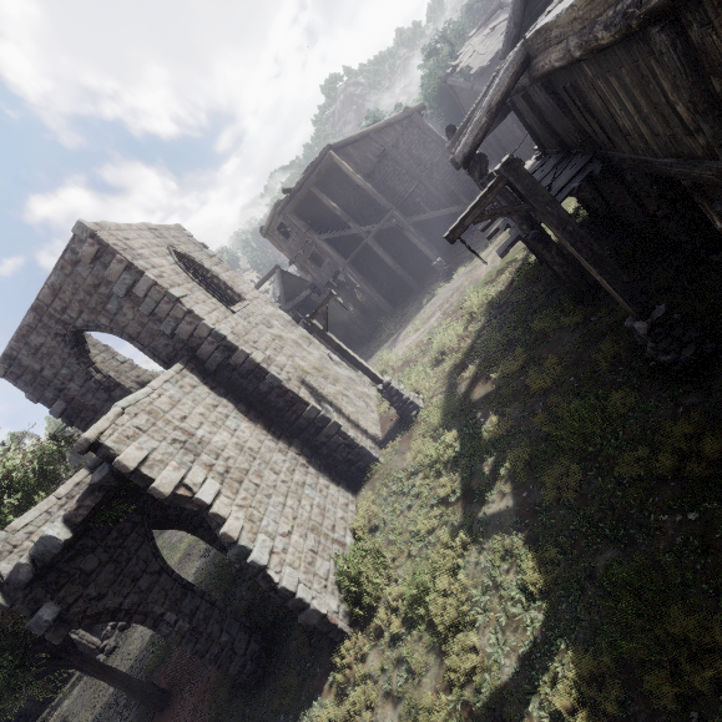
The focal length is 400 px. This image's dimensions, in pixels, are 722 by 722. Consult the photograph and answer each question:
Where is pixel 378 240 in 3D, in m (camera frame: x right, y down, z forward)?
(1.23, -8.56, 28.26)

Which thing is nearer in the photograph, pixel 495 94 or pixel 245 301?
pixel 495 94

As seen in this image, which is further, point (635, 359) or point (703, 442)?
point (635, 359)

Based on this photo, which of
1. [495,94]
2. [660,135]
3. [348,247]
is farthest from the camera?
[348,247]

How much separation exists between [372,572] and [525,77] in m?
12.2

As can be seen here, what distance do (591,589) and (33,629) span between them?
10.3 m

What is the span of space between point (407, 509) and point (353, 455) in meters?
3.05

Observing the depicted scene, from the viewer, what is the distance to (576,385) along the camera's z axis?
8.89m

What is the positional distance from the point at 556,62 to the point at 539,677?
10.0 metres

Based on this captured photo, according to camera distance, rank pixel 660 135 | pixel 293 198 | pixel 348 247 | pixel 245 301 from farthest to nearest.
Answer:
pixel 348 247
pixel 293 198
pixel 245 301
pixel 660 135

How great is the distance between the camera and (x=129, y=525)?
10.4 m

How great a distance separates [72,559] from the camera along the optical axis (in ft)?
29.4

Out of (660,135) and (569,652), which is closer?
(569,652)

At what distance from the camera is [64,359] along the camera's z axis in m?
12.5

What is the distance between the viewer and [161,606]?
9506 mm

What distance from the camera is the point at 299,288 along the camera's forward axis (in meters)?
33.1

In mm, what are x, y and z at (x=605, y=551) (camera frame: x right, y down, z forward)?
(3663, 2856, 5989)

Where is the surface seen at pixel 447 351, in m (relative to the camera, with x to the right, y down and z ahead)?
(3.51, -0.42, 16.31)

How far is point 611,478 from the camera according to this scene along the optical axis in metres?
6.74

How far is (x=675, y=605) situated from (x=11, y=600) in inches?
447

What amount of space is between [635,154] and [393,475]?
967cm

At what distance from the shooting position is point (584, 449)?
7533 mm

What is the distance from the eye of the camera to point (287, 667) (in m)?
9.26
